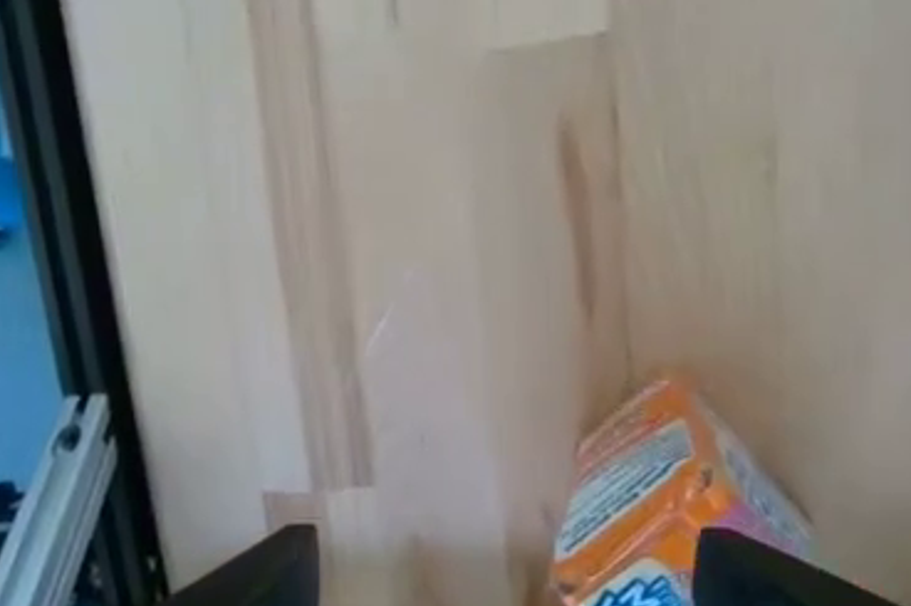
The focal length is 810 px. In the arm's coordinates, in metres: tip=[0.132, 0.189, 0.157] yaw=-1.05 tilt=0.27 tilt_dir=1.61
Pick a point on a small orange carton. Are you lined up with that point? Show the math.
Small orange carton: at (654, 567)
Spot straight below the gripper: (592, 367)
Gap right in the image ≈ 0.020 m
Gap up in the image ≈ -0.019 m
Image right, in the arm's axes = (cos(yaw), sin(yaw)) = (cos(-1.05), sin(-1.05)) = (0.498, -0.867)
Image up, in the arm's axes = (-sin(yaw), cos(yaw)) = (0.867, 0.498)
Move = gap right × image right + gap up × image up = 0.020 × (0.498, -0.867) + (-0.019) × (0.867, 0.498) = (-0.007, -0.027) m
New position = tip + move = (0.132, 0.189) + (-0.007, -0.027) = (0.125, 0.162) m
Distance to move = √((-0.007)² + (-0.027)²) = 0.028 m
Lined up (within 0.02 m)? 0.028 ≥ 0.02, so no
